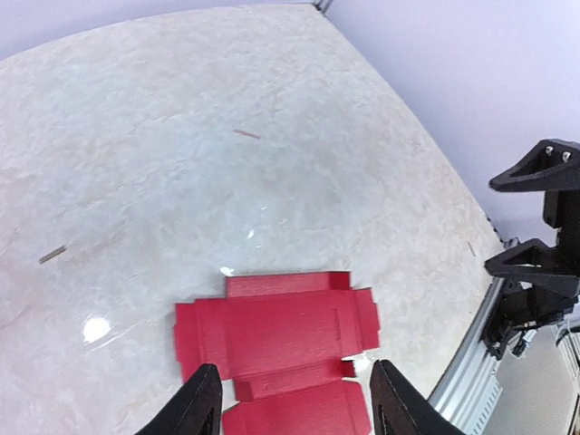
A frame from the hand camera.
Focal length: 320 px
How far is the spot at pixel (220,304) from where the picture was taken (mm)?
About 294 mm from the camera.
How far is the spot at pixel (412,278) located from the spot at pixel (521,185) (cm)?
Around 28.0 cm, point to point.
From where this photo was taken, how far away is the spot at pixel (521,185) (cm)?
That's 16.4 cm.
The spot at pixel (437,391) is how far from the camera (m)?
Approximately 0.365 m.
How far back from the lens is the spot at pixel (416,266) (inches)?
Roughly 17.1 in from the viewpoint.
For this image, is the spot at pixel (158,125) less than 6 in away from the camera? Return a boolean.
False
